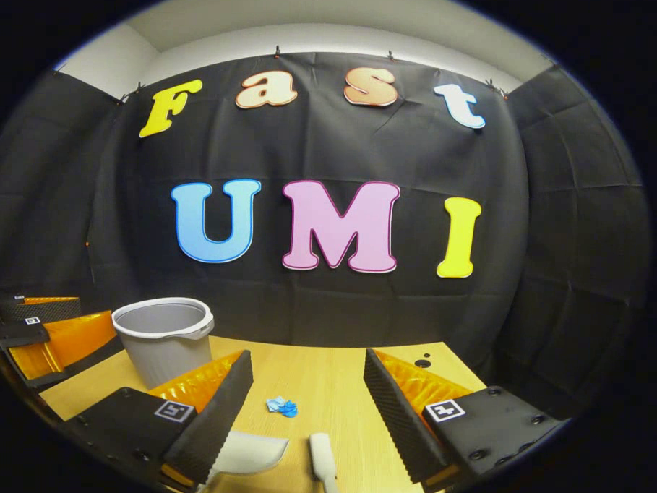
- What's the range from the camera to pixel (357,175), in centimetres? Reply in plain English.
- From where the picture was taken, pixel (357,175) is about 64.6 centimeters away.
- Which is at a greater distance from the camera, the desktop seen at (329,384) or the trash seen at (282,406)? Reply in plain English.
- Of the two, the desktop seen at (329,384) and the trash seen at (282,406), the farther is the desktop.
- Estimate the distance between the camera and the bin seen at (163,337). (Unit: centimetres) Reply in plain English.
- In camera coordinates, the bin seen at (163,337) has a depth of 27.3 centimeters.
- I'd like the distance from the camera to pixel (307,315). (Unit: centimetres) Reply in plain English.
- Measured from the camera, pixel (307,315) is 69.8 centimeters away.
